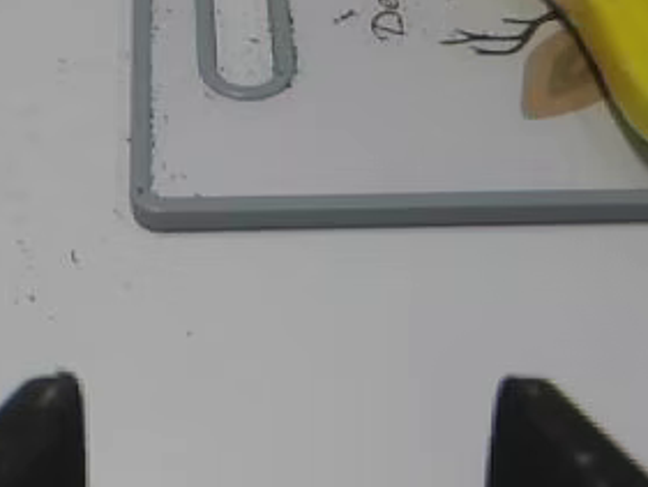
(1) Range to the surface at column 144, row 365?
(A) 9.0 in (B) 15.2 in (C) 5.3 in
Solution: B
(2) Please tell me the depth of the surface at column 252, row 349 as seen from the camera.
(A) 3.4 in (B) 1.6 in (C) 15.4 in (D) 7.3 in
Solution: C
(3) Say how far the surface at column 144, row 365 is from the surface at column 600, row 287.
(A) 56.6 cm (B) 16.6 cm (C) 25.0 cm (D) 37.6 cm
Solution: B
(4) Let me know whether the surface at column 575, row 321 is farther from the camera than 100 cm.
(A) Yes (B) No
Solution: B
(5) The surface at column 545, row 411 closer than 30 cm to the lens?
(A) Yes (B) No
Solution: A
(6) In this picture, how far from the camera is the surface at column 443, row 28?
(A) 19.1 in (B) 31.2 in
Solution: A
